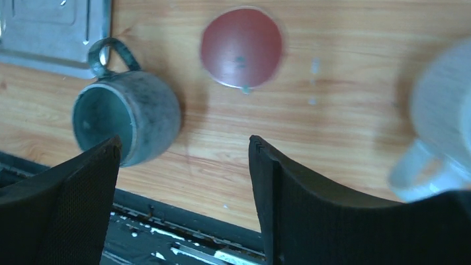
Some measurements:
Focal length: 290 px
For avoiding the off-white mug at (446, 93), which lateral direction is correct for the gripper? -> left
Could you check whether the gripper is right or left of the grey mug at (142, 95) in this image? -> right
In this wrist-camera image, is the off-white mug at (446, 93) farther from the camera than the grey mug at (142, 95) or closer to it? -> closer
